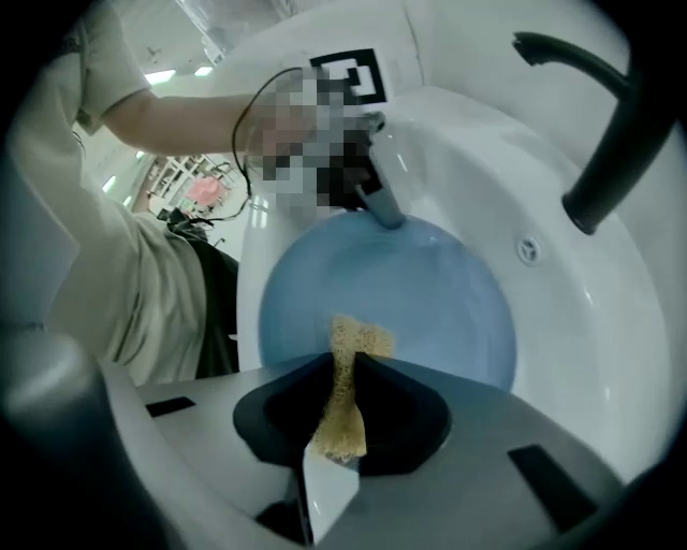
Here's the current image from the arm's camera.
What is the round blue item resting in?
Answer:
A white sink
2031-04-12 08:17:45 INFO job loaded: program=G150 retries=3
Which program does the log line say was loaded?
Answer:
G150
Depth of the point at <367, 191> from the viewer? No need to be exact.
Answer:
around 147 mm
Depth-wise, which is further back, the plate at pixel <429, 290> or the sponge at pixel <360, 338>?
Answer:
the plate
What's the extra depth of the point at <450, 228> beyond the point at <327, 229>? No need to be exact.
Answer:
around 42 mm
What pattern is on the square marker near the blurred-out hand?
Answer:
Black and white blocky shapes
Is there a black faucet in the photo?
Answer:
Yes, there is
